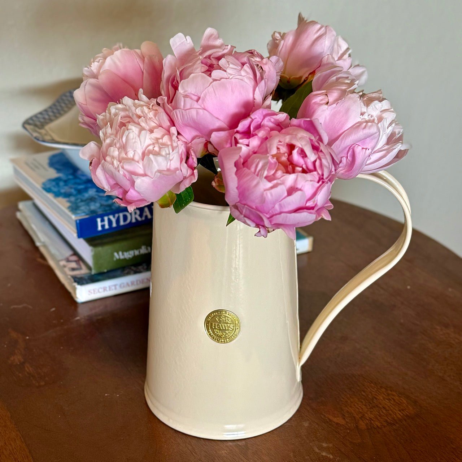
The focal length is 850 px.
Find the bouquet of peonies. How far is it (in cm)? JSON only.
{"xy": [235, 124], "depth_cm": 76.5}
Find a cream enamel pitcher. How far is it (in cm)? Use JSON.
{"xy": [235, 321], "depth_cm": 87.2}
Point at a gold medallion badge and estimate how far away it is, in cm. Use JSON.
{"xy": [222, 326], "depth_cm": 87.3}
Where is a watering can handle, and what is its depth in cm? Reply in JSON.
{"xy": [366, 271], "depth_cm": 91.0}
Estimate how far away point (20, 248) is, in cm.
131.3
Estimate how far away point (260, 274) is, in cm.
86.5
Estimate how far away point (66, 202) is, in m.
1.228
